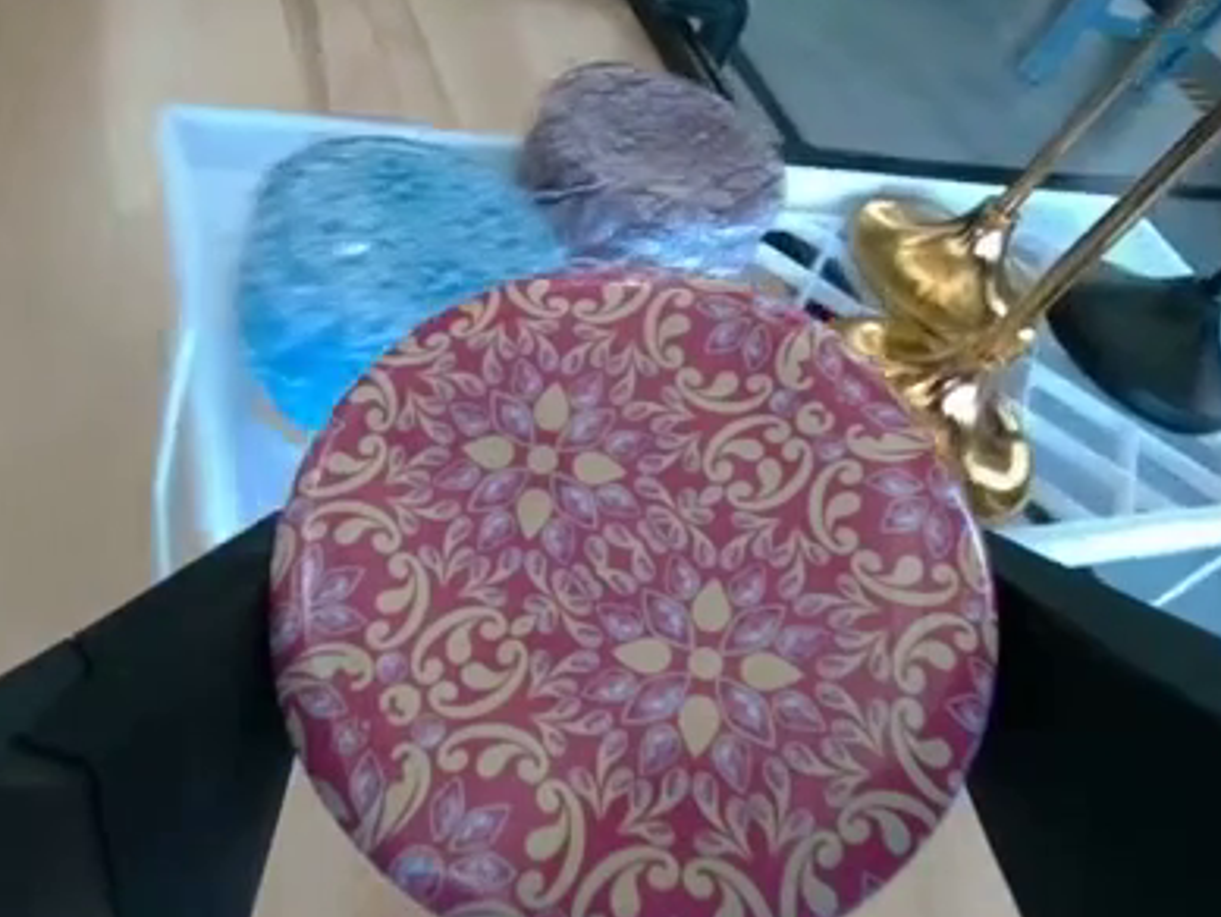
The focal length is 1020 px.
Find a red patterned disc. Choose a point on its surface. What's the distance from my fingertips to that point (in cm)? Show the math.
Where the fingertips would meet: at (629, 563), depth ~ 10.9 cm
Red patterned disc: at (635, 595), depth ~ 8.4 cm
Ahead = object depth - fingertip depth = 8.4 - 10.9 = -2.5 cm
Right of the fingertips ~ -0.2 cm
Down from the fingertips ~ -0.2 cm
Distance = sqrt(ahead**2 + right**2 + down**2) = sqrt((-2.5)**2 + (-0.2)**2 + (-0.2)**2) = 2.5 cm
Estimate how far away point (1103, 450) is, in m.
0.297
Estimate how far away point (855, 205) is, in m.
0.316
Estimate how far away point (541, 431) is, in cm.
9.1
